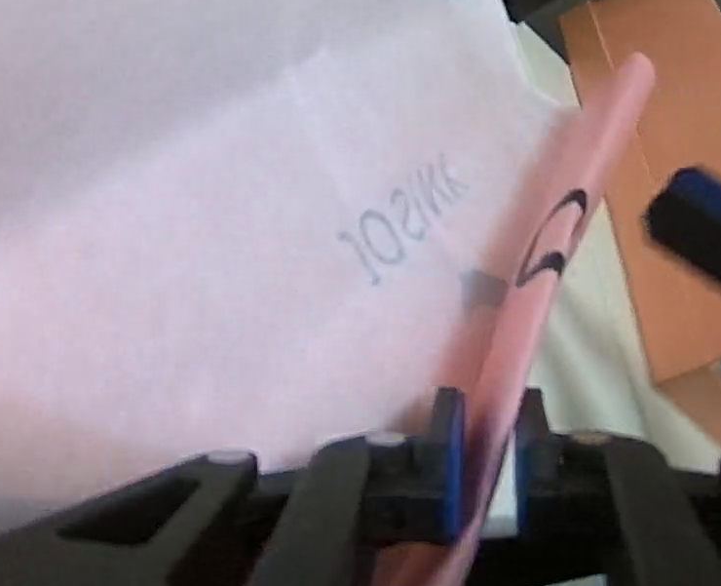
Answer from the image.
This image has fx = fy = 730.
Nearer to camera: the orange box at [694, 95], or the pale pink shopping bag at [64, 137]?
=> the pale pink shopping bag
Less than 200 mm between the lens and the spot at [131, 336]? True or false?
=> true
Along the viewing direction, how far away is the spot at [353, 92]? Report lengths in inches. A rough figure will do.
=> 8 in
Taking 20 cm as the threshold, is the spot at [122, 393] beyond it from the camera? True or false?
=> false
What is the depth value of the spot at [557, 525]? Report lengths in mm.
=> 101 mm
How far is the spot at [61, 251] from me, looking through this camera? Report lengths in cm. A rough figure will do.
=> 12 cm
